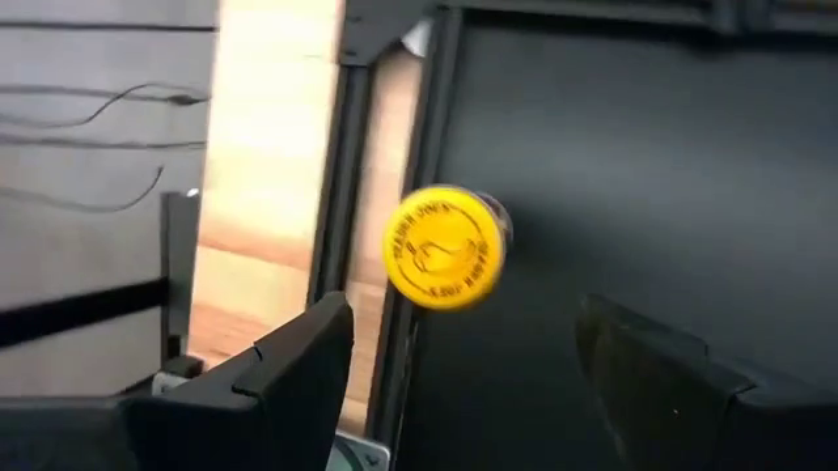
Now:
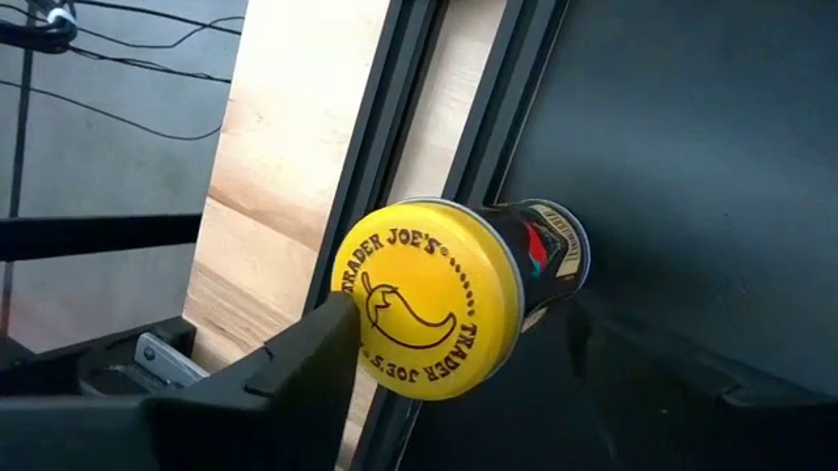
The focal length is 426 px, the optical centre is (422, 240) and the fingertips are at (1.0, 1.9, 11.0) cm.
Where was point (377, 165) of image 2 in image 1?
[347, 192]
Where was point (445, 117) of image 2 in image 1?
[390, 150]
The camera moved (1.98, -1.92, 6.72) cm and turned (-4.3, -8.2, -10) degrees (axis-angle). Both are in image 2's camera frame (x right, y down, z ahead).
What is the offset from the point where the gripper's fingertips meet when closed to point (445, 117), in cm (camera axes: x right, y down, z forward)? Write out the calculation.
Same point in image 1: (390, 150)
Lens distortion: small
Corrected for the turn = (390, 150) rotated by (4.3, 8.2, 10) degrees = (470, 117)
Shift in x = 470 − 445 = 25 px
Pixels from centre = 470 − 422 = 48 px
Depth = (focal length × move right − pixels from centre × move ahead) ÷ shift = (426 × 1.98 − 48 × 6.72) ÷ 25 = (843.48 − 322.56) ÷ 25 = 520.92 ÷ 25 = 20.8 cm
Right of the camera = (x − centre x) × depth ÷ focal length = (445 − 422) × 20.8 ÷ 426 = 1.1 cm
Down from the camera = (y − centre y) × depth ÷ focal length = (117 − 240) × 20.8 ÷ 426 = -6.0 cm
Offset = (right, down, depth) − fingertips = (1.1, -6.0, 20.8) − (1.0, 1.9, 11.0) = (0.1, -7.9, 9.8) cm
Between the fingers? no
